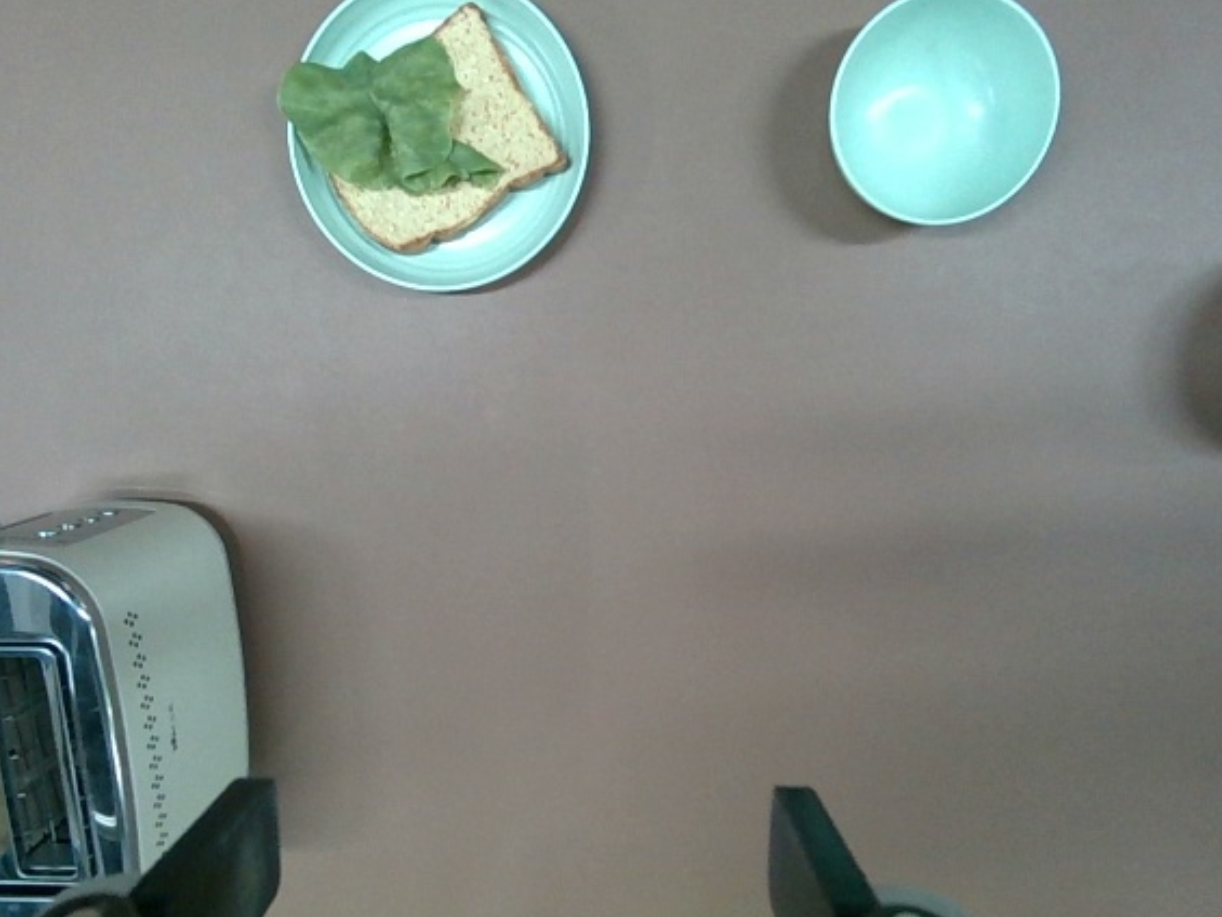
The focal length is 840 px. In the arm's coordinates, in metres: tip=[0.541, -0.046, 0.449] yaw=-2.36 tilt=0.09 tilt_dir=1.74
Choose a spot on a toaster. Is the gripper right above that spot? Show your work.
Toaster: pixel (65, 712)
Going straight down, the gripper lands at: (597, 499)
Gap right in the image ≈ -0.308 m
Gap up in the image ≈ -0.100 m
Image right, in the arm's axes = (cos(yaw), sin(yaw)) = (cos(-2.36), sin(-2.36)) = (-0.710, -0.704)
Image up, in the arm's axes = (-sin(yaw), cos(yaw)) = (0.704, -0.710)
Move = gap right · image right + gap up · image up = -0.308 · (-0.710, -0.704) + (-0.100) · (0.704, -0.710) = (0.148, 0.288) m
New position = tip + move = (0.541, -0.046) + (0.148, 0.288) = (0.689, 0.242) m
Distance to move = √(0.148² + 0.288²) = 0.324 m
Lined up (within 0.02 m)? 0.324 ≥ 0.02, so no
